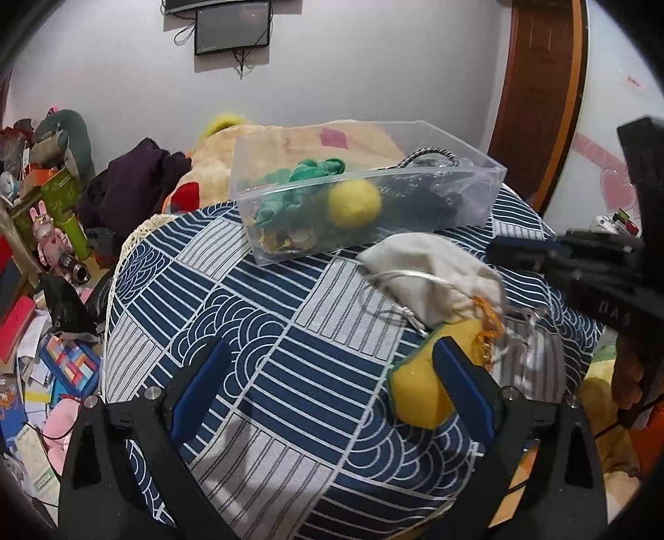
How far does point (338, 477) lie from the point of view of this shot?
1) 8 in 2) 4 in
2)
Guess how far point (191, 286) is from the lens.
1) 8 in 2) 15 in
1)
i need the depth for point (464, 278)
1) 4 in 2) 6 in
2)
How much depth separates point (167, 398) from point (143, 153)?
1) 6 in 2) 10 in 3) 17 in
3)
